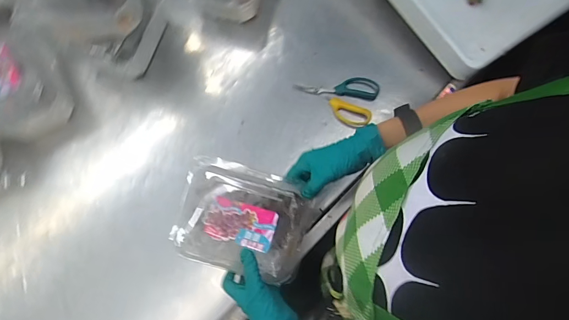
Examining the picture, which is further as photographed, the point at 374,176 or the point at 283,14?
the point at 283,14

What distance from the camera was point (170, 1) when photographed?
0.710 meters

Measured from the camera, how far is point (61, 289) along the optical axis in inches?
24.69

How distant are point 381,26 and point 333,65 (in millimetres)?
135

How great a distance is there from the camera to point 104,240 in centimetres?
63.5

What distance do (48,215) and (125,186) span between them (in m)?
0.143

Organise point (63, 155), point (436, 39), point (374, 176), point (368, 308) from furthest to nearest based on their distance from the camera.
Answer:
point (63, 155) → point (436, 39) → point (374, 176) → point (368, 308)

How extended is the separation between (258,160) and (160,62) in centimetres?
30.0

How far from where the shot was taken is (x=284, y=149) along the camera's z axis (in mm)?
665

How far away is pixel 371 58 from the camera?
0.706 m

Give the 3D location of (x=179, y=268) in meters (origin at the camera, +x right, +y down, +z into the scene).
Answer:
(-0.181, 0.185, 0.624)

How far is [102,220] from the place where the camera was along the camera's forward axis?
0.636 m

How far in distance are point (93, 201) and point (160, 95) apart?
24.7cm

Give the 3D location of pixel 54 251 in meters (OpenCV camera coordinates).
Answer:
(-0.401, 0.160, 0.634)

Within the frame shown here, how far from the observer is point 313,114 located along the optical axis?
672 mm

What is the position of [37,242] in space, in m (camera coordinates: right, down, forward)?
(-0.432, 0.144, 0.638)

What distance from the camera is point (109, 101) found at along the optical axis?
727 millimetres

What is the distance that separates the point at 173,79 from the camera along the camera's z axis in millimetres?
761

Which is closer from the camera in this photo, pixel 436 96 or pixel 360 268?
pixel 360 268

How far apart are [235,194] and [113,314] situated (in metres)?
0.331

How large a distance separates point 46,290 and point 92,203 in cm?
16.4

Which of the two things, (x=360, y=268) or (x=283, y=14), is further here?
(x=283, y=14)

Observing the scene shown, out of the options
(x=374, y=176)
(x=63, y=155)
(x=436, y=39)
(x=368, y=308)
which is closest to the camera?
(x=368, y=308)
